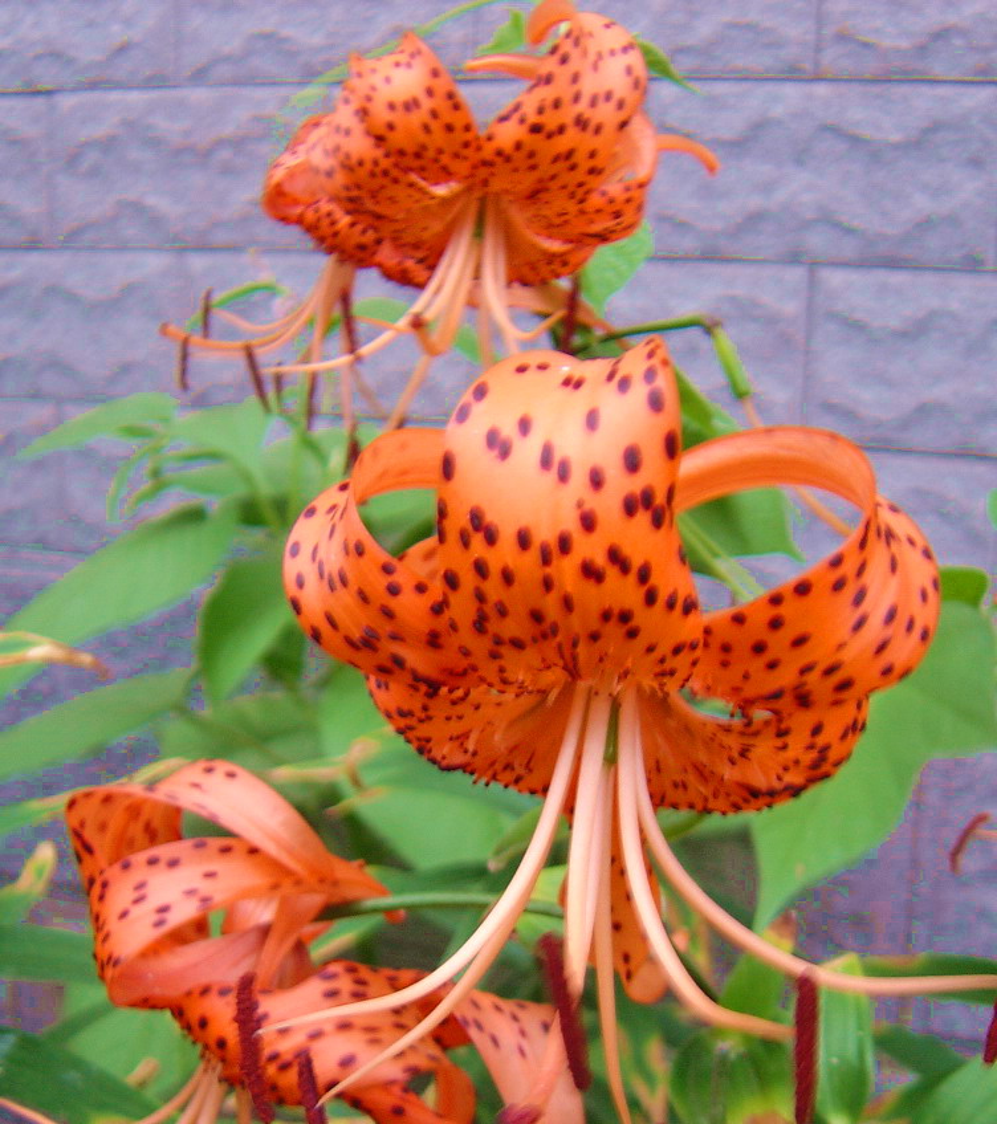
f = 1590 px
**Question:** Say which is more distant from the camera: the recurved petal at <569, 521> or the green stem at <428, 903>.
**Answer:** green stem

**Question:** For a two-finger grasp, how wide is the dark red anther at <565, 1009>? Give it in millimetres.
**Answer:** 3

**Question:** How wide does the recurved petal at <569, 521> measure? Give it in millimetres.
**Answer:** 29

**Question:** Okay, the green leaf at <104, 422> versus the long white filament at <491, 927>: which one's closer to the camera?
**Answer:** long white filament

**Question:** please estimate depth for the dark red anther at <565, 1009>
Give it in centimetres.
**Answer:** 21.6

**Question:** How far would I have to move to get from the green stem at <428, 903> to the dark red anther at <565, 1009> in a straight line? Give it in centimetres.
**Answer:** 4.4

